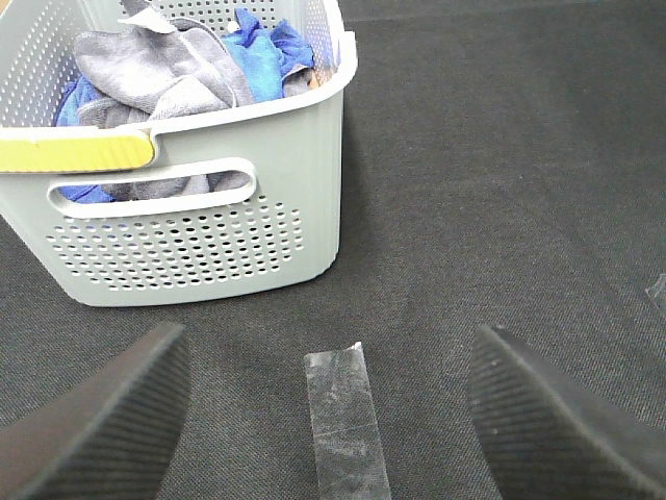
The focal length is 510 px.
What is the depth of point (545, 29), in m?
0.69
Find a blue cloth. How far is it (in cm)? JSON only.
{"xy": [266, 54], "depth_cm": 56.5}
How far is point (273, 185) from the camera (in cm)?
33.2
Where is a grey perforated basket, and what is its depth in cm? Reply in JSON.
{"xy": [264, 234], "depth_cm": 36.7}
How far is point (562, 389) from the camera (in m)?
0.09
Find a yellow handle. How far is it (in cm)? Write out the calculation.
Position in the image: (60, 150)
Edge pixels: (77, 127), (77, 171)
Span in the image = 171 - 127 = 44 px
Actual span ≈ 2.5 cm
Depth = focal length * actual span / span in the image = 510 * 2.5 / 44 = 29.0 cm
